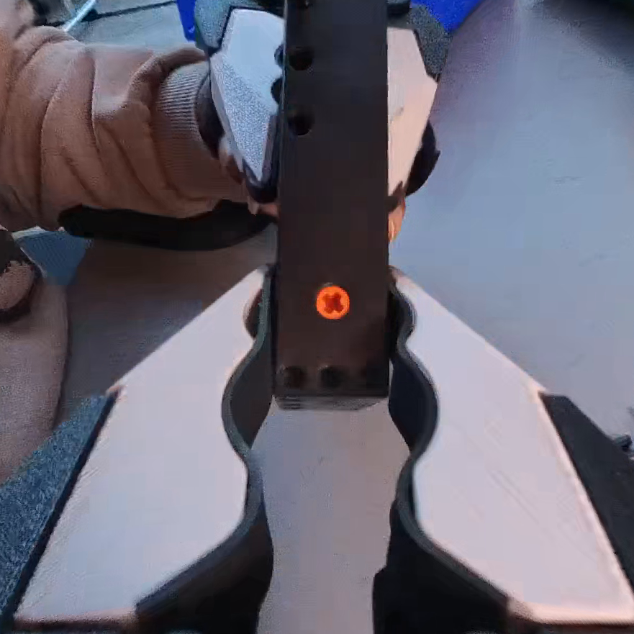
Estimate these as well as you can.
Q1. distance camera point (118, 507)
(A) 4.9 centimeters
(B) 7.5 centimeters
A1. (B)

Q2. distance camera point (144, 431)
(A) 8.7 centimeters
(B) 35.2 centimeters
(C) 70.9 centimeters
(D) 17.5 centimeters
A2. (A)

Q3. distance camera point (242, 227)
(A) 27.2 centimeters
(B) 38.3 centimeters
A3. (B)

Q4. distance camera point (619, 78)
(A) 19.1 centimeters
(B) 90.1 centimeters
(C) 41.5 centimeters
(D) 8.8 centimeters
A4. (C)

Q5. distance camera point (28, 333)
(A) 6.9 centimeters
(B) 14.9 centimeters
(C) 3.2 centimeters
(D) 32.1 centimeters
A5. (D)

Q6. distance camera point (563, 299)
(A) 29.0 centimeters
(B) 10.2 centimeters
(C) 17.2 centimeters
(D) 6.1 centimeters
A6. (A)

